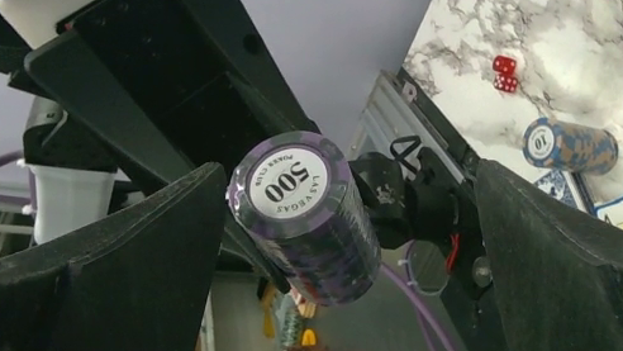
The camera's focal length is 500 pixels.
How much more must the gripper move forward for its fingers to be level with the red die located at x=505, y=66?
Estimated 294 mm.

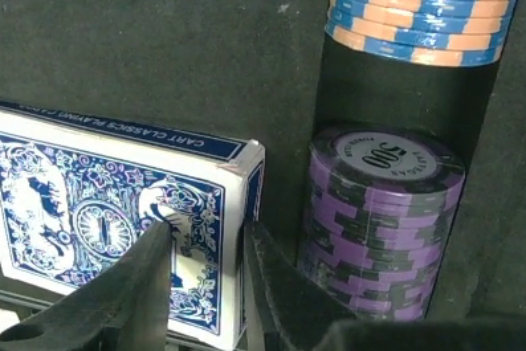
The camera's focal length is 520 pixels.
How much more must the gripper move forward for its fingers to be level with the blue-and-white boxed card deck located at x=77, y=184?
Estimated 16 mm.

